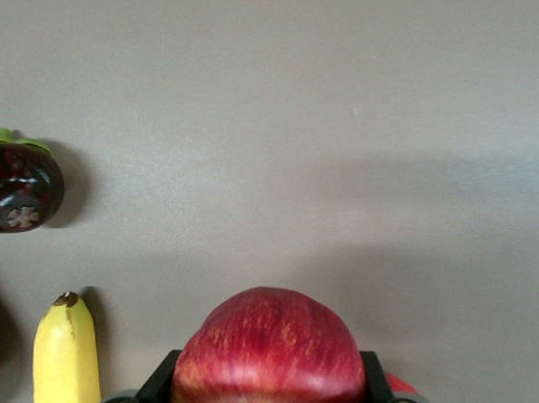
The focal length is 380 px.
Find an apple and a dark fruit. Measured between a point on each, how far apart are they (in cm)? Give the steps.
Apple: pixel (269, 383), depth ≈ 11.4 cm
Dark fruit: pixel (21, 174), depth ≈ 23.1 cm
Gap across the image ≈ 18.2 cm
Depth gap = 23.1 - 11.4 = 11.7 cm
Straight-line distance = sqrt(gap across the image^2 + depth gap^2) = sqrt(18.2^2 + 11.7^2) = 21.6 cm
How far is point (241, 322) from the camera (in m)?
0.125
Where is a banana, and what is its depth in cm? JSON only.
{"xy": [66, 385], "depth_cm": 26.3}
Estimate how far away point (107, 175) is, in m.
0.272
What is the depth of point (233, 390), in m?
0.114
